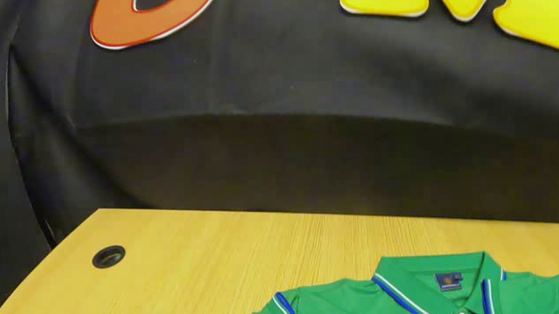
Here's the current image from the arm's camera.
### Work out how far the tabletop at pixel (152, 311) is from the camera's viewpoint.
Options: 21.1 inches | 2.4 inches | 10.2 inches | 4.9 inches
10.2 inches

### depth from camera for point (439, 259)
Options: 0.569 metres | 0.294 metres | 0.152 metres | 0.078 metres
0.294 metres

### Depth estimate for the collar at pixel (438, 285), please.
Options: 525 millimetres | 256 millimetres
256 millimetres

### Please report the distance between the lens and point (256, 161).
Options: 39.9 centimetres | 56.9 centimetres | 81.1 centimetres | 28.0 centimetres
39.9 centimetres

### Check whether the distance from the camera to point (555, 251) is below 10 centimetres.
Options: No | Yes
No

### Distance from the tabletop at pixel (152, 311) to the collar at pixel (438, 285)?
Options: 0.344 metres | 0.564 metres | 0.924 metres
0.344 metres

